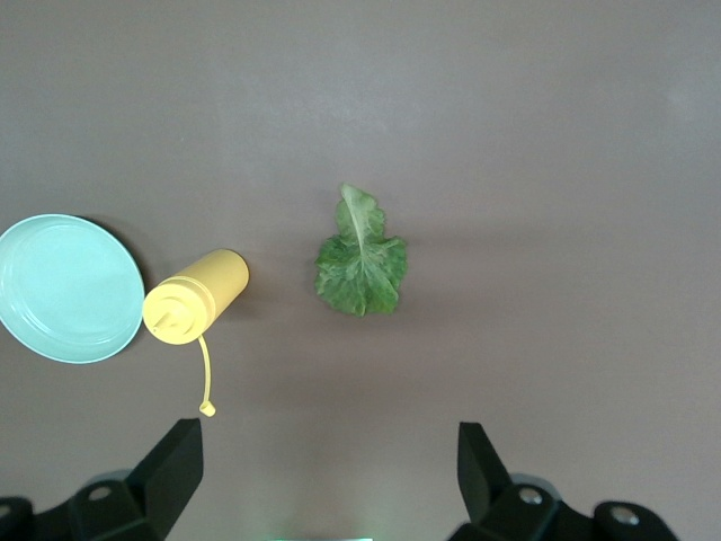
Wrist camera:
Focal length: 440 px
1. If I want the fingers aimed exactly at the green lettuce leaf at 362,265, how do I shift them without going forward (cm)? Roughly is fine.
Right by 1 cm / up by 2 cm
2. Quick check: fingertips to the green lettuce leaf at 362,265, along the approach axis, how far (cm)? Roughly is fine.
Approximately 39 cm
